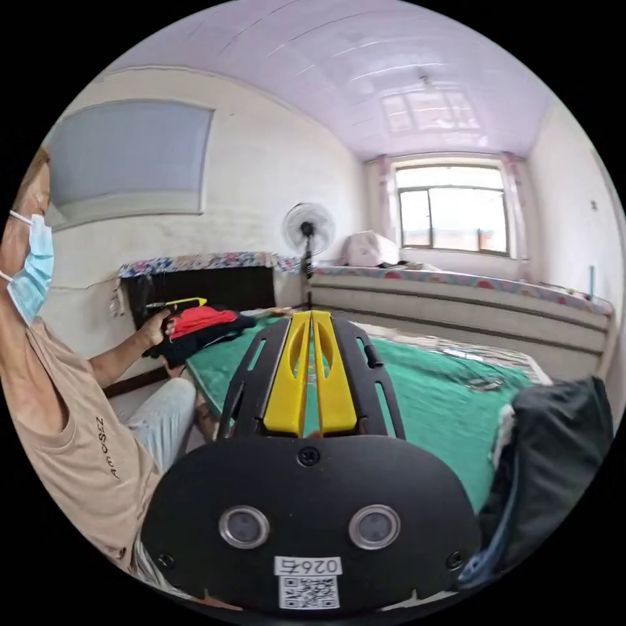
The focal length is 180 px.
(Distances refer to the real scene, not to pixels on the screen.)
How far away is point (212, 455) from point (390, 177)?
426.6 centimetres

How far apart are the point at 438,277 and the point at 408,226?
8.581 feet

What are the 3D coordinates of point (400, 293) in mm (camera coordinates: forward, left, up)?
(1491, -740, 204)

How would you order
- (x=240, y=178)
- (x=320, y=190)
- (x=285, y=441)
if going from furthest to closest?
(x=320, y=190) > (x=240, y=178) > (x=285, y=441)

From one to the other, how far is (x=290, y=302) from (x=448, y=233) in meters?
3.241

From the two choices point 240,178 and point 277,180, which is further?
point 277,180

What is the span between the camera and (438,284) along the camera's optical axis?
1268 mm

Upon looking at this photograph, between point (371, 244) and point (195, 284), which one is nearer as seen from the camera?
point (195, 284)

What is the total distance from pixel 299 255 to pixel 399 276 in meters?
1.083

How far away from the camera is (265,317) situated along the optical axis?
1291mm

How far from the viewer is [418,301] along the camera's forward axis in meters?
1.406

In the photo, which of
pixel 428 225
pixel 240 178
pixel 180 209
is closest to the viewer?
pixel 180 209

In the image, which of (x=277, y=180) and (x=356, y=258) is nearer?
(x=277, y=180)

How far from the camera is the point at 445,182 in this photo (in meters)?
2.494

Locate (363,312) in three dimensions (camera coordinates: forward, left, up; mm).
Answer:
(1749, -472, 44)

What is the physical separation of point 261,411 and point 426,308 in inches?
63.91

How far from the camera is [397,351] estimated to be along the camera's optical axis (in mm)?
731

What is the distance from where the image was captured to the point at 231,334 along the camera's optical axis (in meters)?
0.929

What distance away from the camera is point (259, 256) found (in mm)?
1549

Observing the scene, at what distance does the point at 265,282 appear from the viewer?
1630mm

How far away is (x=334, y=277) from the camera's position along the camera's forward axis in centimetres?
186.6

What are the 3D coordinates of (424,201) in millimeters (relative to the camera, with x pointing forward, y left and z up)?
(2867, -2190, 2309)

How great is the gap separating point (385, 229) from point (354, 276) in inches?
85.44
